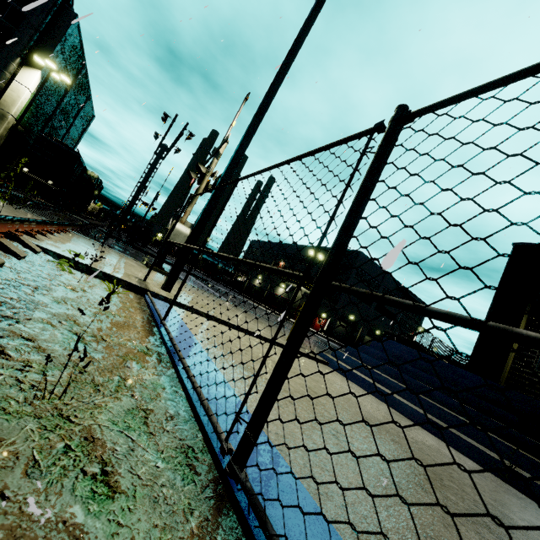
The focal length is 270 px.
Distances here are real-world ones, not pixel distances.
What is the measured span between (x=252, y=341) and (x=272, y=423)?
330cm

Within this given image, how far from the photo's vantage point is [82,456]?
3.53 ft

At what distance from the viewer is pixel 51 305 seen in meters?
2.39

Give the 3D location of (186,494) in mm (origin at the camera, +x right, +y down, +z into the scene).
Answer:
(-352, 948, 1143)

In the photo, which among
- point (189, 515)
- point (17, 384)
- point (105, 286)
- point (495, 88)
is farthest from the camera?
point (105, 286)

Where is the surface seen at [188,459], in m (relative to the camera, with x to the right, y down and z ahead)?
(-0.41, 0.95, 1.35)

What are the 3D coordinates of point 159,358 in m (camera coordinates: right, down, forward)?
(-0.99, 0.79, 2.41)

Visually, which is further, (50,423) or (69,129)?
(69,129)

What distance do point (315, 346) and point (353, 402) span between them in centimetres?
646

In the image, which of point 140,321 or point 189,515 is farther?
point 140,321

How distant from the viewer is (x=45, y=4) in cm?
2034

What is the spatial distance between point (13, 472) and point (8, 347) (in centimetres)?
91

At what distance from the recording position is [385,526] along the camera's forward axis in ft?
4.97

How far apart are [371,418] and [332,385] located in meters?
1.10

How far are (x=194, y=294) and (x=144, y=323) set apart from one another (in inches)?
173

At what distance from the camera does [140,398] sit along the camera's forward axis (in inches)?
65.4

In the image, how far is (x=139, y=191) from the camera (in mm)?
23266

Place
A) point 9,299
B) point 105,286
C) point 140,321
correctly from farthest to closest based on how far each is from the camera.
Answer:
point 105,286 → point 140,321 → point 9,299

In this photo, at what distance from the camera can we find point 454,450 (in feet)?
14.8

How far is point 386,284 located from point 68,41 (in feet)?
170

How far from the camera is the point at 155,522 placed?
960 mm

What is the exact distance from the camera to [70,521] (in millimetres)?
837
